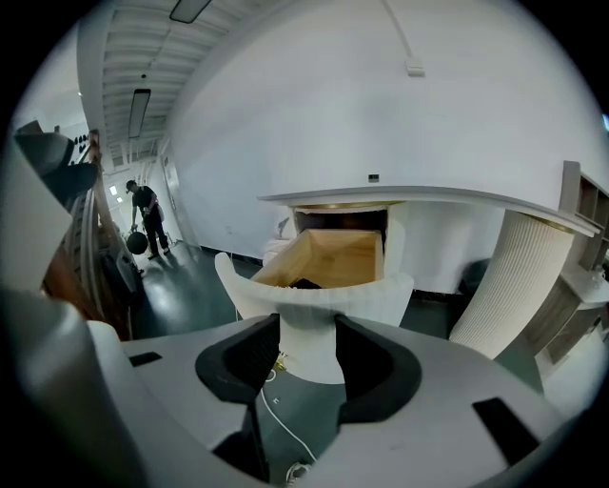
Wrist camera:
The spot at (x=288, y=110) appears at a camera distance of 69 centimetres.
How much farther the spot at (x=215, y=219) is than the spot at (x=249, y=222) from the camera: 32 centimetres.
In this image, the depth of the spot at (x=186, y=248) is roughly 258 centimetres.
